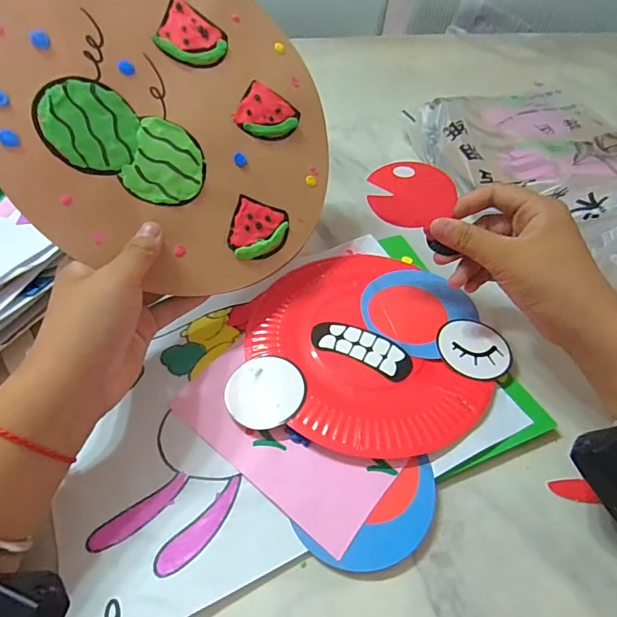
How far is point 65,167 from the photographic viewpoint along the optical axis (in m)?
0.264

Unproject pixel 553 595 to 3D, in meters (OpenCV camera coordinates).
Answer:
(0.134, 0.157, 0.239)

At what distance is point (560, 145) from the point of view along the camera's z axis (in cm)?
45.7

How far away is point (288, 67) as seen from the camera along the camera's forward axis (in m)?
0.356

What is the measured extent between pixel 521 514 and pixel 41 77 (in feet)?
1.270

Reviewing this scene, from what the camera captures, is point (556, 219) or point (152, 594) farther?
point (556, 219)

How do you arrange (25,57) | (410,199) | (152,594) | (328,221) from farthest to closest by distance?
1. (328,221)
2. (410,199)
3. (25,57)
4. (152,594)

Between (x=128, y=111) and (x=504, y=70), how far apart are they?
59.5cm

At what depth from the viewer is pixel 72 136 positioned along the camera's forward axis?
0.267 metres

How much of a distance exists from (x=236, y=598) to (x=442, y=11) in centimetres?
106.4

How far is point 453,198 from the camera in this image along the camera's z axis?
31.7 centimetres

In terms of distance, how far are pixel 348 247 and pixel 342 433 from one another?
0.591ft

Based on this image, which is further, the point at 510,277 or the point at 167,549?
the point at 510,277

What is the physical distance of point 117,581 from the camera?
23.6 cm

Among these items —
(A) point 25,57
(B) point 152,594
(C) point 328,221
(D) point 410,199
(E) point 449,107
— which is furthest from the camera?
(E) point 449,107

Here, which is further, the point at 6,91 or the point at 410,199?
the point at 410,199

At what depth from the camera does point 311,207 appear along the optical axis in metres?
0.356

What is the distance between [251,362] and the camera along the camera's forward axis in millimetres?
311

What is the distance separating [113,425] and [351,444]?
15.8 centimetres

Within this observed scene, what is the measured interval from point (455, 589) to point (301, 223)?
0.262 metres

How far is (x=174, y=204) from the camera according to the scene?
30.0 centimetres

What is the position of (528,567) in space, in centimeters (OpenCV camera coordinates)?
(12.4, 14.6, 24.8)

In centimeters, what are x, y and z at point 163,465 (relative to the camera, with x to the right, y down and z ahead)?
(-9.1, 9.8, 27.5)
